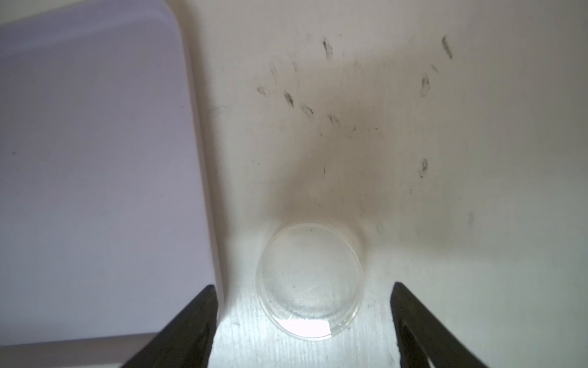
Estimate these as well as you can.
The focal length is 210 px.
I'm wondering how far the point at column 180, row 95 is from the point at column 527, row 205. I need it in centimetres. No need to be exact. 22
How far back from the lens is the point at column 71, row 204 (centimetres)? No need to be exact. 14
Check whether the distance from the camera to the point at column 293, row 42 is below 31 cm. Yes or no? Yes
